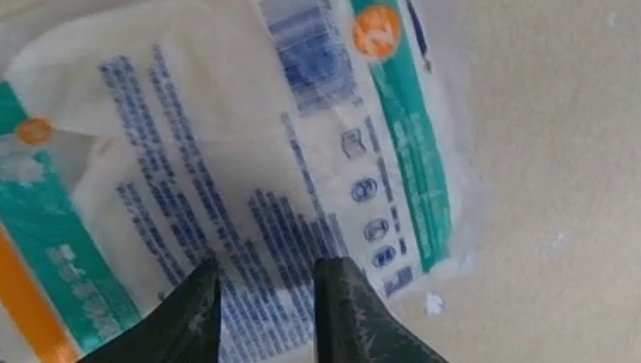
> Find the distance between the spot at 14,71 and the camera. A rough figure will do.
122 mm.
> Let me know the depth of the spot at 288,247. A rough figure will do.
146 mm.
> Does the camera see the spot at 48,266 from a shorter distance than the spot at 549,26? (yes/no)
Yes.
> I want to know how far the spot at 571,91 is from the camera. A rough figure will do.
176 mm.
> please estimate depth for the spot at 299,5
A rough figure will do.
127 mm.
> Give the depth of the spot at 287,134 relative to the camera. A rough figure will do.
134 mm.
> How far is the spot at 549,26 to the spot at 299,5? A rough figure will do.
68 mm.
